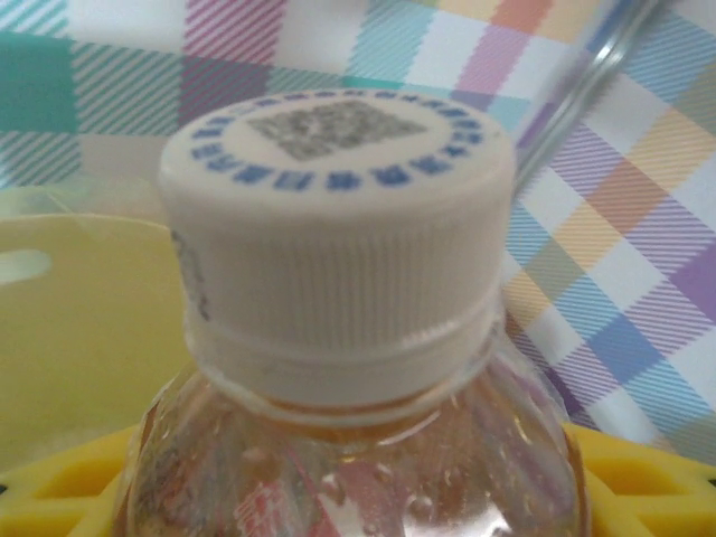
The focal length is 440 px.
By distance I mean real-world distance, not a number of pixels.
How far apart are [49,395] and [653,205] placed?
0.80 m

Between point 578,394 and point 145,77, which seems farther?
point 578,394

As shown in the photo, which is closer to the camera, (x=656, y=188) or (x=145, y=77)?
(x=145, y=77)

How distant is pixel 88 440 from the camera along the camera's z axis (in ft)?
1.44

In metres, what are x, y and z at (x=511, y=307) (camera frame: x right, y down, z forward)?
(0.323, 0.075, 0.885)

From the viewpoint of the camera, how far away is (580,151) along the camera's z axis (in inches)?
28.84

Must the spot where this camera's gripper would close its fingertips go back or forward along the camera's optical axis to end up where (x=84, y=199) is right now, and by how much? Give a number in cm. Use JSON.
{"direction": "forward", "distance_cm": 20.0}

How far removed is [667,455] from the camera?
0.228ft

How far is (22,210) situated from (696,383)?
821 millimetres

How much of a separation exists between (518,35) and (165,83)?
441 millimetres

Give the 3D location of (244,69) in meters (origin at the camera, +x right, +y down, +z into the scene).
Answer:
(-0.107, -0.199, 0.435)

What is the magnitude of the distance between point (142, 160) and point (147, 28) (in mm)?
136

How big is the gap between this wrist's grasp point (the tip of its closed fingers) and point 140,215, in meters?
0.27

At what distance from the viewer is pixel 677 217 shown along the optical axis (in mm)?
629

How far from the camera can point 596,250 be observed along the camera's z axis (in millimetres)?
731

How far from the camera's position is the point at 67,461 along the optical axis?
0.07m

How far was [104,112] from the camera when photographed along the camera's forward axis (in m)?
0.41

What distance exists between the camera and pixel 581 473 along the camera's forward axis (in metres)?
0.07

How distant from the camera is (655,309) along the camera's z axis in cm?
66.7

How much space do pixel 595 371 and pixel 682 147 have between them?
0.38 metres

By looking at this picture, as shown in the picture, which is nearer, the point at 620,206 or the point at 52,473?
the point at 52,473

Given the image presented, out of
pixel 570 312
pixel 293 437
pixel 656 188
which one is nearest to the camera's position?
pixel 293 437

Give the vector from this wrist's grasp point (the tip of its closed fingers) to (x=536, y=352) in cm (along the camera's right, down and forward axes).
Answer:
(35.9, 12.6, 75.8)

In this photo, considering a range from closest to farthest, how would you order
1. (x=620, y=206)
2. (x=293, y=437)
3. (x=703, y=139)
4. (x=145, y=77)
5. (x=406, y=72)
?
(x=293, y=437) < (x=145, y=77) < (x=406, y=72) < (x=703, y=139) < (x=620, y=206)

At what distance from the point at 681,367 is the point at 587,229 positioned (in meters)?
0.25

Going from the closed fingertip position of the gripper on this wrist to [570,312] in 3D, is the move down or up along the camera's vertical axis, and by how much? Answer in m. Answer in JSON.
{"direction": "down", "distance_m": 0.041}

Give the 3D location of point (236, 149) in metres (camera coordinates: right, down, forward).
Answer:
(-0.016, -0.017, 0.061)
